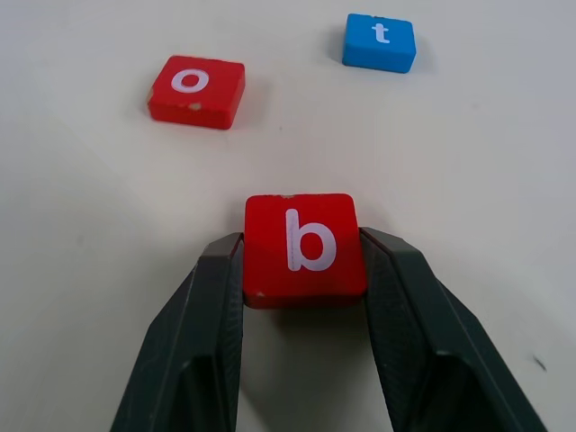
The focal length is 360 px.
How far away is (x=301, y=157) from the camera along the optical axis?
0.13 meters

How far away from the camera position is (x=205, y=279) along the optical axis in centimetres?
7.1

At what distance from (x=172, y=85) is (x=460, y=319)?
125 mm

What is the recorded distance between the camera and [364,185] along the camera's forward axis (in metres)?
0.12

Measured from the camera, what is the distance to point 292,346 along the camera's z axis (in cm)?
9.3

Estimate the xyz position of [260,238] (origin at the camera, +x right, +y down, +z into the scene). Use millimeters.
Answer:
(-6, 6, 95)

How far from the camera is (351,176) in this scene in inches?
4.85

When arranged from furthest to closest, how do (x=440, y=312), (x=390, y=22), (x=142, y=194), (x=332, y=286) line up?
1. (x=390, y=22)
2. (x=142, y=194)
3. (x=332, y=286)
4. (x=440, y=312)

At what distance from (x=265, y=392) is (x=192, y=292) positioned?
35mm

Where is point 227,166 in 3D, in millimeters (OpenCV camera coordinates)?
(-20, -17, 126)

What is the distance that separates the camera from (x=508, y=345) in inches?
3.64

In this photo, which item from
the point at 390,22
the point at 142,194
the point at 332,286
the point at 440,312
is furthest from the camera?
the point at 390,22

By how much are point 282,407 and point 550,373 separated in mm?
69

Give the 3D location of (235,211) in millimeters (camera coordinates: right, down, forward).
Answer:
(-15, -2, 115)

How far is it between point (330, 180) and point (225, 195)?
36 millimetres

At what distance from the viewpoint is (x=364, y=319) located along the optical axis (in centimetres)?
9.8

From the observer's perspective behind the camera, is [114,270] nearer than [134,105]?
Yes

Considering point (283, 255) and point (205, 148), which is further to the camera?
point (205, 148)

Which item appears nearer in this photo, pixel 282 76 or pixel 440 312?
pixel 440 312

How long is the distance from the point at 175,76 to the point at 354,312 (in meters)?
0.11

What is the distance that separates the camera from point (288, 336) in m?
0.10

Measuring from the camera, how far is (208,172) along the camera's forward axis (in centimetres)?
12.5
